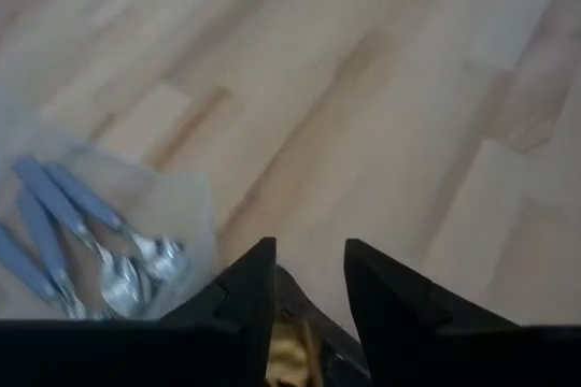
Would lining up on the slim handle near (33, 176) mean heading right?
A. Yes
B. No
B.
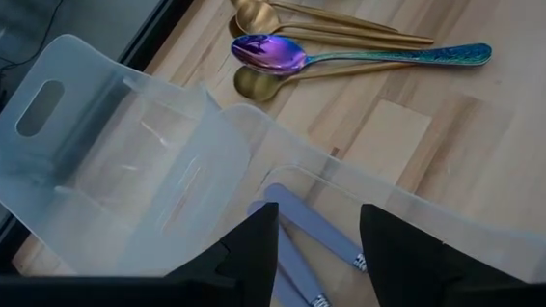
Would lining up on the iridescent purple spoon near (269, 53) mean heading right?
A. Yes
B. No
B.
